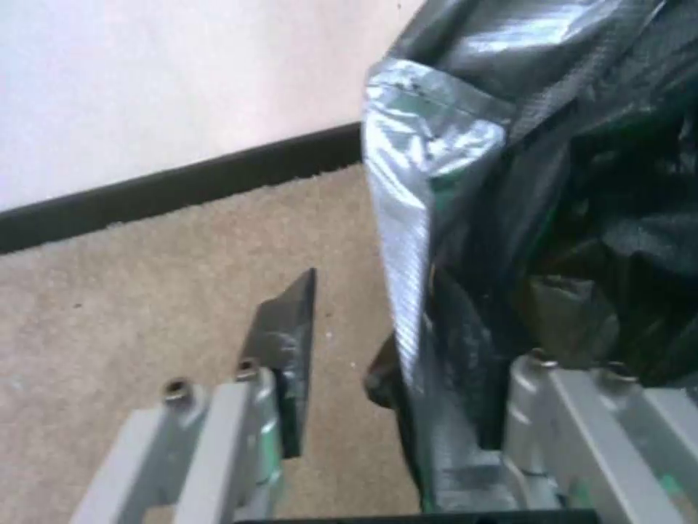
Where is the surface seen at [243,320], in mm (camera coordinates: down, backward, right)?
(49, -425, -126)

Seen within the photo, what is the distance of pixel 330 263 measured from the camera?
454mm

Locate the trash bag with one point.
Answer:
(466, 240)

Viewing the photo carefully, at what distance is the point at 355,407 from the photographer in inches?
13.99

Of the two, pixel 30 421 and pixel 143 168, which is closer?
pixel 30 421

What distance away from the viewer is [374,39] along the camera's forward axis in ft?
1.533

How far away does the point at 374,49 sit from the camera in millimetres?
475

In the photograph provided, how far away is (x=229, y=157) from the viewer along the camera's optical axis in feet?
1.738

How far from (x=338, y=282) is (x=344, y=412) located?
0.416ft

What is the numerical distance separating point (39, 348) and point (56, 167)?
0.189 meters

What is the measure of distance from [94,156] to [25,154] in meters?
0.079

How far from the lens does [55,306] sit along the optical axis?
0.450 m

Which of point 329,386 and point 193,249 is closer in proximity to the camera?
point 329,386

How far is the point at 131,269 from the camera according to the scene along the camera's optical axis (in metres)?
0.475

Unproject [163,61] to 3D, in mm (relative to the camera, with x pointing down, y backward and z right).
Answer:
(-188, -429, -226)

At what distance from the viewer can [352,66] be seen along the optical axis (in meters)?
0.485

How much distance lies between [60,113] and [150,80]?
0.117 m
